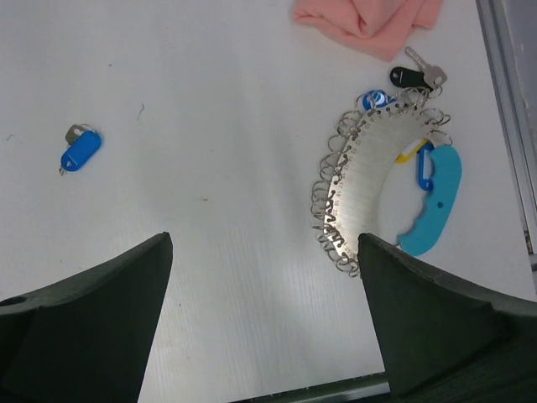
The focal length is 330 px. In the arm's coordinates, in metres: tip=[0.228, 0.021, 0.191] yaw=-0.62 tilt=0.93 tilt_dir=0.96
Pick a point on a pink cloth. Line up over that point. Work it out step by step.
Pink cloth: pixel (369, 20)
Where the gripper would land: (266, 227)
Gap right in the image ≈ 0.093 m
Gap up in the image ≈ 0.189 m
Image right, in the arm's axes = (cos(yaw), sin(yaw)) = (cos(-0.62), sin(-0.62)) = (0.814, -0.581)
Image up, in the arm's axes = (-sin(yaw), cos(yaw)) = (0.581, 0.814)
Move = gap right × image right + gap up × image up = 0.093 × (0.814, -0.581) + 0.189 × (0.581, 0.814) = (0.186, 0.100) m
New position = tip + move = (0.228, 0.021) + (0.186, 0.100) = (0.414, 0.121) m
Distance to move = √(0.186² + 0.100²) = 0.211 m
Lined up already (within 0.02 m)? 0.211 ≥ 0.02, so no
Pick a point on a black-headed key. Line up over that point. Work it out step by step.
Black-headed key: pixel (410, 77)
Where the gripper would land: (266, 227)
Gap right in the image ≈ 0.147 m
Gap up in the image ≈ 0.153 m
Image right, in the arm's axes = (cos(yaw), sin(yaw)) = (cos(-0.62), sin(-0.62)) = (0.814, -0.581)
Image up, in the arm's axes = (-sin(yaw), cos(yaw)) = (0.581, 0.814)
Move = gap right × image right + gap up × image up = 0.147 × (0.814, -0.581) + 0.153 × (0.581, 0.814) = (0.209, 0.039) m
New position = tip + move = (0.228, 0.021) + (0.209, 0.039) = (0.437, 0.060) m
Distance to move = √(0.209² + 0.039²) = 0.213 m
Lined up already (within 0.02 m)? 0.213 ≥ 0.02, so no
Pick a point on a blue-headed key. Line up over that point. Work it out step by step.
Blue-headed key: pixel (80, 150)
Where the gripper would land: (266, 227)
Gap right in the image ≈ -0.186 m
Gap up in the image ≈ 0.076 m
Image right, in the arm's axes = (cos(yaw), sin(yaw)) = (cos(-0.62), sin(-0.62)) = (0.814, -0.581)
Image up, in the arm's axes = (-sin(yaw), cos(yaw)) = (0.581, 0.814)
Move = gap right × image right + gap up × image up = -0.186 × (0.814, -0.581) + 0.076 × (0.581, 0.814) = (-0.107, 0.170) m
New position = tip + move = (0.228, 0.021) + (-0.107, 0.170) = (0.121, 0.191) m
Distance to move = √((-0.107)² + 0.170²) = 0.201 m
Lined up already (within 0.02 m)? 0.201 ≥ 0.02, so no
